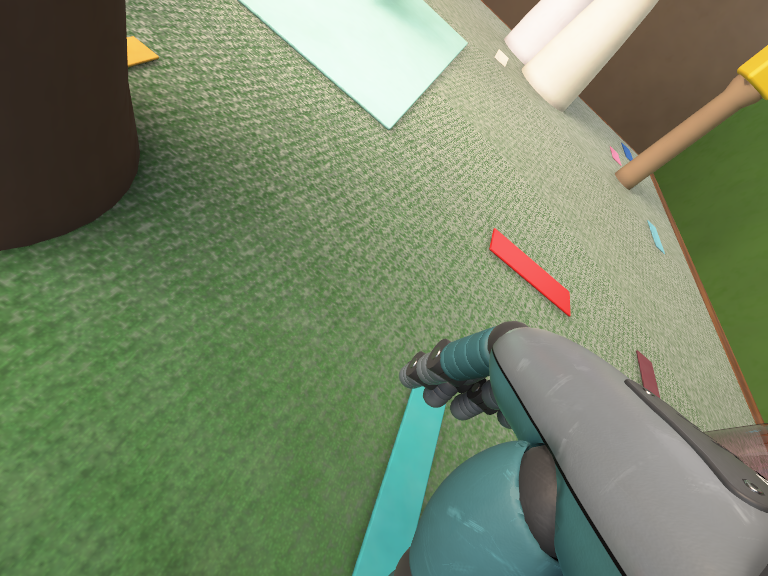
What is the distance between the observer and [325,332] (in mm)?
462

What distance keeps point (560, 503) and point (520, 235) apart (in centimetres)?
87.6

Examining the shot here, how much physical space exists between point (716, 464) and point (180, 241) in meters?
0.447

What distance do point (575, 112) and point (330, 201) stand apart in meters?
1.959

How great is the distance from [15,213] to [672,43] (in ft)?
12.107

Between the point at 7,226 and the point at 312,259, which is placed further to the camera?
the point at 312,259

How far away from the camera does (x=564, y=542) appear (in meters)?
0.075

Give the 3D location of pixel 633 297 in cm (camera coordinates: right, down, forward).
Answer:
(67.1, 2.6, 109.5)

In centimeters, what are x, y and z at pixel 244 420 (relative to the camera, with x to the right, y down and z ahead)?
(-12.4, 11.8, 36.1)

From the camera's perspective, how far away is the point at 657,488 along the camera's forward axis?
6.8 cm

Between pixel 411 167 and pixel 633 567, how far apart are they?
0.771m

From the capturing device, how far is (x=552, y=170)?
1298mm

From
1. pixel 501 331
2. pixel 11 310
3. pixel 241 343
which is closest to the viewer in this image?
pixel 501 331

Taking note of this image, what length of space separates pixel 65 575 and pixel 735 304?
239.3 centimetres

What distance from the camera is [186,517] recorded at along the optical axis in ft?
0.990

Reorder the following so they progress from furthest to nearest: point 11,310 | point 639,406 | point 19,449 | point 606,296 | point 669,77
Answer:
point 669,77
point 606,296
point 11,310
point 19,449
point 639,406

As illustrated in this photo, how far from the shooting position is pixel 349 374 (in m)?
0.450

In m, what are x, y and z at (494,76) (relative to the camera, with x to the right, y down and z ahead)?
(0.413, -0.790, 1.521)

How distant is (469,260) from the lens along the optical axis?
28.39 inches

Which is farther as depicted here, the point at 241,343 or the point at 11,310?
the point at 241,343

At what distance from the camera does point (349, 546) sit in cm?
35.5

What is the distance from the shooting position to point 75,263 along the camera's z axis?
1.154 ft

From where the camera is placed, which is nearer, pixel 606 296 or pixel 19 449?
pixel 19 449
